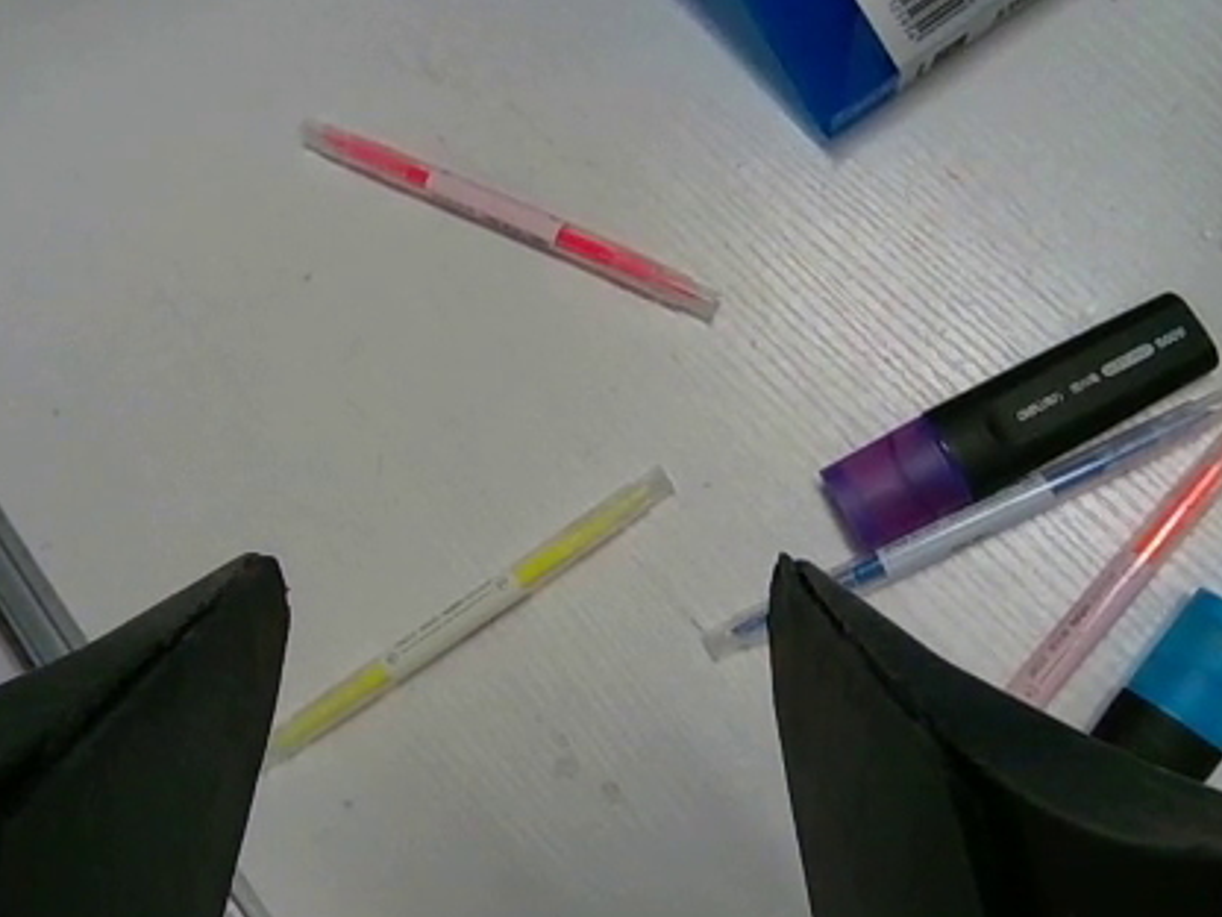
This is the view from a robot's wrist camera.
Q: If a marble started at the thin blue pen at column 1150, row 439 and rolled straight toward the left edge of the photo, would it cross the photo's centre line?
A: Yes
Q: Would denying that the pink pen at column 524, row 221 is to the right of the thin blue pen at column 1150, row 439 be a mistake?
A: No
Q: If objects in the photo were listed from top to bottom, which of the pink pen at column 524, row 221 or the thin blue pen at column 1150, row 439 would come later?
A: The thin blue pen
